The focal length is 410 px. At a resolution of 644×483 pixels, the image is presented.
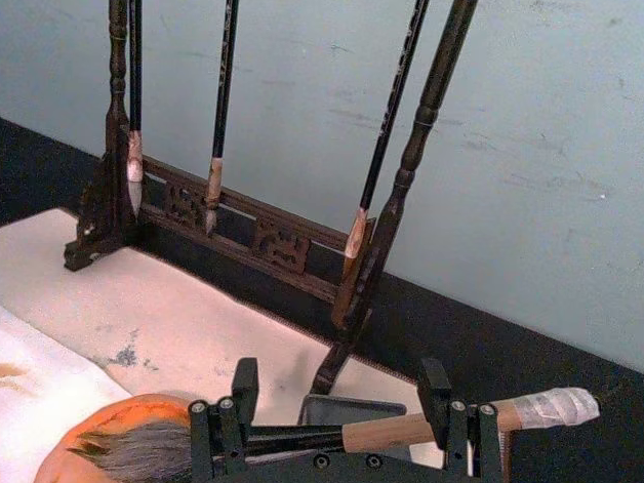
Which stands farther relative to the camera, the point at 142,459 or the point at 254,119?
the point at 254,119

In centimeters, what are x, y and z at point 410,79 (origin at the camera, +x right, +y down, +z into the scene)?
(8.7, -15.8, 39.3)

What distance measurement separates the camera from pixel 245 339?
334mm

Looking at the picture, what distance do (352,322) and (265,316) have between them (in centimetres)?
10.0

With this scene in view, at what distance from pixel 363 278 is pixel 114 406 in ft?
0.573

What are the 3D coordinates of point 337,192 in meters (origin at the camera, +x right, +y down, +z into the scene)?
(0.019, -0.057, 0.470)

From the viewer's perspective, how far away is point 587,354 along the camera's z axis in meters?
0.407

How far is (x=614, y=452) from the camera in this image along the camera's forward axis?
1.010ft

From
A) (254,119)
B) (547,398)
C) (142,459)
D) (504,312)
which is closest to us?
(547,398)

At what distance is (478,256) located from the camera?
432mm

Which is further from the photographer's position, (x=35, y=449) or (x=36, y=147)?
(x=36, y=147)

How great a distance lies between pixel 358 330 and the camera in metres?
0.316

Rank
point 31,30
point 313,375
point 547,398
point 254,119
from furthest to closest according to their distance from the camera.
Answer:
point 31,30 > point 254,119 > point 313,375 > point 547,398

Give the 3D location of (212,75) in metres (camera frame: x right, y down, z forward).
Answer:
(-0.130, -0.198, 0.480)

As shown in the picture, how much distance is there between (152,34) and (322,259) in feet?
1.136

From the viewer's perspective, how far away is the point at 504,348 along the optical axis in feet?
1.291

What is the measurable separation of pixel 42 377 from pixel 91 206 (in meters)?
0.159

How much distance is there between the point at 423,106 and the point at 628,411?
325 millimetres

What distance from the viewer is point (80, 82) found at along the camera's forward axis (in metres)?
0.569

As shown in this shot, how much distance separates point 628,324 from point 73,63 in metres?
0.750

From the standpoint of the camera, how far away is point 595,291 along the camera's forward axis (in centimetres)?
39.7

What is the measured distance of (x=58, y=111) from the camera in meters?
0.608

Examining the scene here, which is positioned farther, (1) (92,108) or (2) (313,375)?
(1) (92,108)
